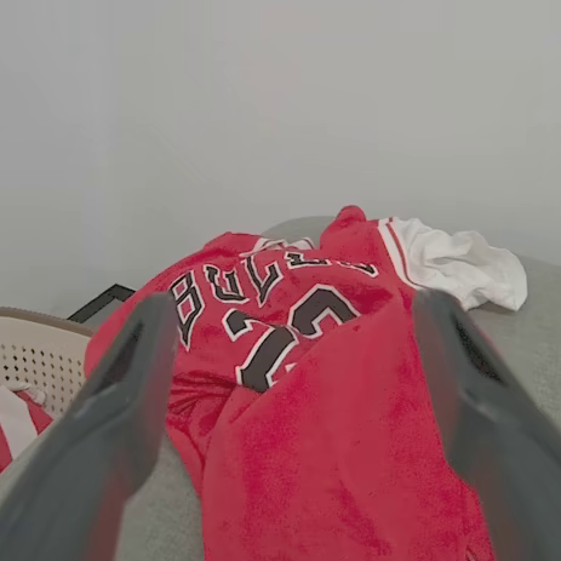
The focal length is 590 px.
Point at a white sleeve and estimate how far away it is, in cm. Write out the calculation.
Pixel: (448, 262)
Endpoints: (381, 230), (526, 295)
Size in the image = √((526 - 381)² + (295 - 230)²) = 159 px
True size ≈ 12.0 cm
Depth = focal length · true size / size in the image = 590 · 12.0 / 159 = 44.5 cm
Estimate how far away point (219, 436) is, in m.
0.279
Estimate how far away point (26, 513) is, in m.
0.060
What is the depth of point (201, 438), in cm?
29.4
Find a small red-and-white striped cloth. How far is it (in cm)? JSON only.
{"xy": [17, 419], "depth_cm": 75.5}
